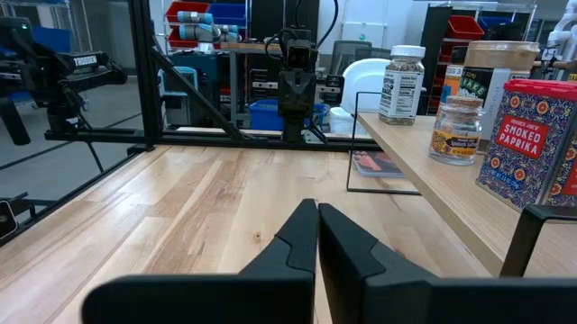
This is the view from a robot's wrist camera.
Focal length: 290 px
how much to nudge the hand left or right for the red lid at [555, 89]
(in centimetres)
14.5 to the right
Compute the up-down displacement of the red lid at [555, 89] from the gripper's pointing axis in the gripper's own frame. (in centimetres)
3.7 up
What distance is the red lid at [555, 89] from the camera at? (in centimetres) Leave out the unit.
17.0
